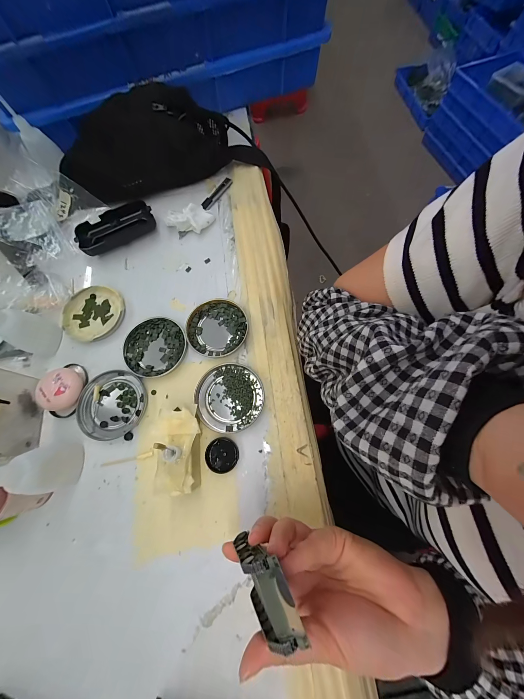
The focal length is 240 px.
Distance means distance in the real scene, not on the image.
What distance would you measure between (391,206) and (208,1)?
1.34 meters

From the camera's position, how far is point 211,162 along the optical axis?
38.8cm

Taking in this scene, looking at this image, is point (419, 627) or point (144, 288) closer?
point (419, 627)

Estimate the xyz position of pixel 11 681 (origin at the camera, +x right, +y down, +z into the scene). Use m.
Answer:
(-0.226, 0.299, 0.221)

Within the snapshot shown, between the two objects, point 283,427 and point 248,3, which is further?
point 248,3

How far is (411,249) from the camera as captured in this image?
0.608ft

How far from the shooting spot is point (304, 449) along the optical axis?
0.27 m

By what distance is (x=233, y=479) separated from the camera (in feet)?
0.88

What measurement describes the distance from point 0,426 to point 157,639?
0.26m

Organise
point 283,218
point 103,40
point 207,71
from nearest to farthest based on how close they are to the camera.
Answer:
point 103,40, point 207,71, point 283,218

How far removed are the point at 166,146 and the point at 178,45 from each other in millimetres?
153

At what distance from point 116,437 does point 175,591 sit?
164 mm

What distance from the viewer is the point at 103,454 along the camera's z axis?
0.913ft

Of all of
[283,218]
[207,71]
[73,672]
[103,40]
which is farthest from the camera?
[283,218]

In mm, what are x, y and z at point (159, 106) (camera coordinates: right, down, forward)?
(-134, -318, 321)

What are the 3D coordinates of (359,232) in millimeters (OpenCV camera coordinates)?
(593, -709, 1486)

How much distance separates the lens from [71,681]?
0.710ft

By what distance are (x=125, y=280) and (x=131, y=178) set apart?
169 mm

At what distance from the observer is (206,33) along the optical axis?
14.32 inches

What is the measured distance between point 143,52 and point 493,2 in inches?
102.77

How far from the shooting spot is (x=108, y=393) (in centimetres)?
29.8

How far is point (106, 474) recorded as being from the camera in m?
0.27

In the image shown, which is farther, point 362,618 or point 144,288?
point 144,288
